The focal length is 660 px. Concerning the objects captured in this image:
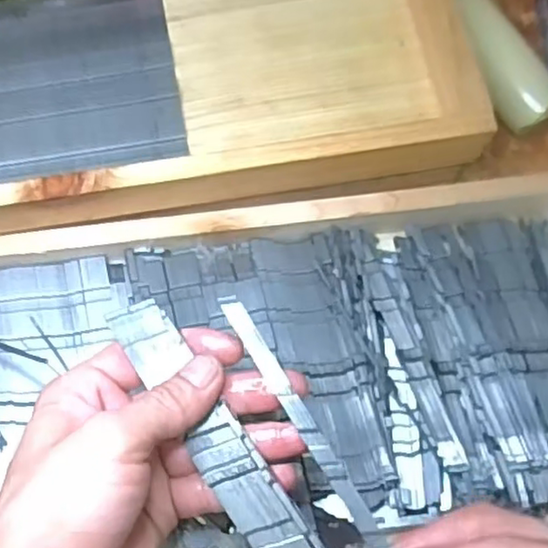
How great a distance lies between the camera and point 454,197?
38.9cm

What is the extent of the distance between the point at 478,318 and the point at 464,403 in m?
0.048

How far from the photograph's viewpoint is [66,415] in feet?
0.826

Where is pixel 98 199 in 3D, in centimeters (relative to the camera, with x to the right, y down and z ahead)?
(-9.1, -3.8, 33.9)

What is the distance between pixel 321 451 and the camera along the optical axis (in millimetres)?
267

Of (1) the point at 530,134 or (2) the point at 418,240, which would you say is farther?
(1) the point at 530,134

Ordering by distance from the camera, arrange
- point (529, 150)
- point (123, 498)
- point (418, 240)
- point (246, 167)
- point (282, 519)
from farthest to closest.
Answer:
1. point (529, 150)
2. point (418, 240)
3. point (246, 167)
4. point (282, 519)
5. point (123, 498)

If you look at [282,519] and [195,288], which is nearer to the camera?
[282,519]

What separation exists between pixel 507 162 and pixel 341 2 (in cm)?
13.5

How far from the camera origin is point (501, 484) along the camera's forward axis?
13.32 inches

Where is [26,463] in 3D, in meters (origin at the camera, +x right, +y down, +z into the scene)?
(-0.093, 0.071, 0.231)

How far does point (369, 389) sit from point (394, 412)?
0.018m

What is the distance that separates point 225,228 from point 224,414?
122 millimetres

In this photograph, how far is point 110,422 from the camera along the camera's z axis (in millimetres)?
233

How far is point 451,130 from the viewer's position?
366mm

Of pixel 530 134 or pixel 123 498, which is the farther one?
pixel 530 134

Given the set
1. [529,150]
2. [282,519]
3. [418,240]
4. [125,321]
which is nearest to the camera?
[282,519]

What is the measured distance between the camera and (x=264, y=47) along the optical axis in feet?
1.329

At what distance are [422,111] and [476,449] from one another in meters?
0.185

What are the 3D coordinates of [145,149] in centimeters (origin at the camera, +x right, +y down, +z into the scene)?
(-7.2, -6.7, 37.0)

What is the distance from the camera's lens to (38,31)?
39.9 cm

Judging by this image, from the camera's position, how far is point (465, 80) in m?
0.383

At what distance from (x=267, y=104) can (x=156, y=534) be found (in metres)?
0.243
